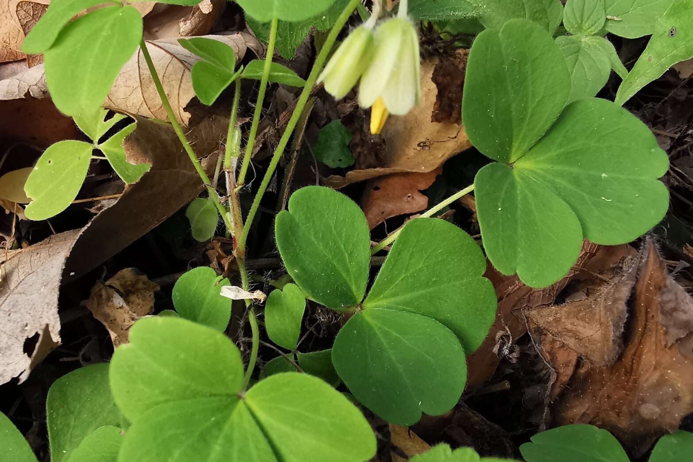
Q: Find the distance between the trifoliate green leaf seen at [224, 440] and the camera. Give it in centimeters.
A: About 12.3 centimeters
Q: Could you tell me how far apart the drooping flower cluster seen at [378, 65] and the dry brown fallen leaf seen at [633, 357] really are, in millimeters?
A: About 93 millimeters
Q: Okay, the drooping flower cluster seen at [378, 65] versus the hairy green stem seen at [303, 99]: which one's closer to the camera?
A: The drooping flower cluster
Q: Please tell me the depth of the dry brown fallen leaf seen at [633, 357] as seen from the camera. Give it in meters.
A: About 0.159 meters
